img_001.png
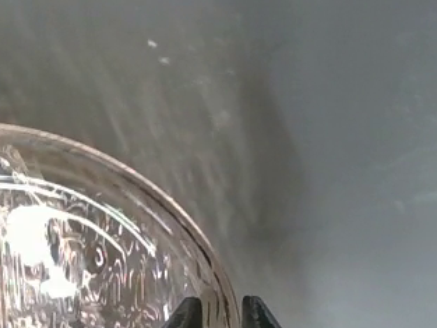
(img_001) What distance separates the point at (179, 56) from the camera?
5.7 inches
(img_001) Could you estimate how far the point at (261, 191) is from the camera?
6.0 inches
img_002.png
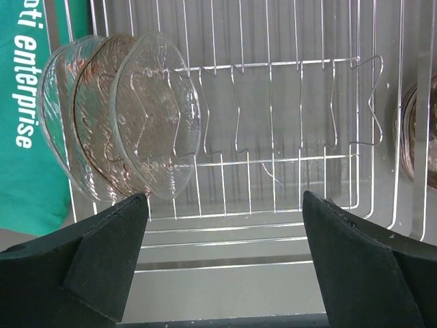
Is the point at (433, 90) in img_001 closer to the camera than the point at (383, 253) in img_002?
nope
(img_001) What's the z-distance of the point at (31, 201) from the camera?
6.1 inches
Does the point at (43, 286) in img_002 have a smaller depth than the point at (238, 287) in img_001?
yep
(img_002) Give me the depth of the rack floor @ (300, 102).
12.8 inches
